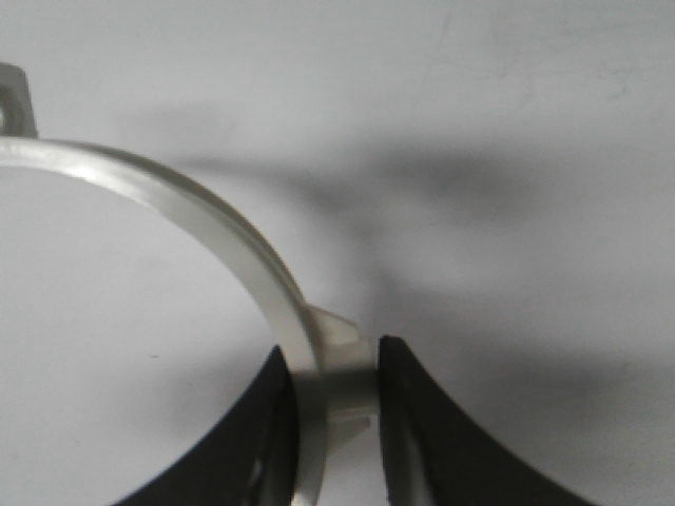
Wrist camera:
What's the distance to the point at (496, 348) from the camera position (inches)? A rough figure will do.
7in
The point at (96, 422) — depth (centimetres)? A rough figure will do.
18cm
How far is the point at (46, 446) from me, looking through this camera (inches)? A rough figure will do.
7in
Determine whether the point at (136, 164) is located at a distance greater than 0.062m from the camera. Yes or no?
yes
